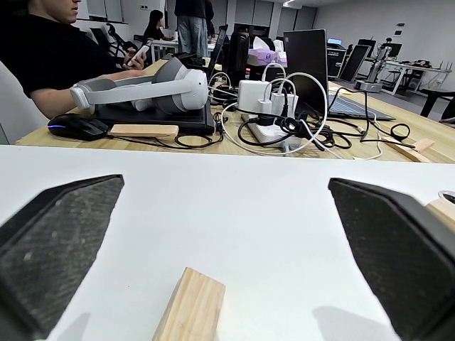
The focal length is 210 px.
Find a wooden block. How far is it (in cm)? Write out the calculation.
Position in the image: (192, 314)
Edges: (169, 303), (217, 324)
Apparent size = sqrt((217 - 169)^2 + (324 - 303)^2) = 52 px
Real size: about 3.7 cm
Depth = focal length * real size / apparent size = 210 * 3.7 / 52 = 14.9 cm
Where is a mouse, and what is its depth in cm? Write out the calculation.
Position in the image: (72, 126)
Edges: (49, 121), (107, 131)
Apparent size = sqrt((107 - 49)^2 + (131 - 121)^2) = 59 px
Real size: about 11.0 cm
Depth = focal length * real size / apparent size = 210 * 11.0 / 59 = 39.2 cm
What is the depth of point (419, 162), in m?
0.484
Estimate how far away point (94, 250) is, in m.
0.077
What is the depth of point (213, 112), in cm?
65.4
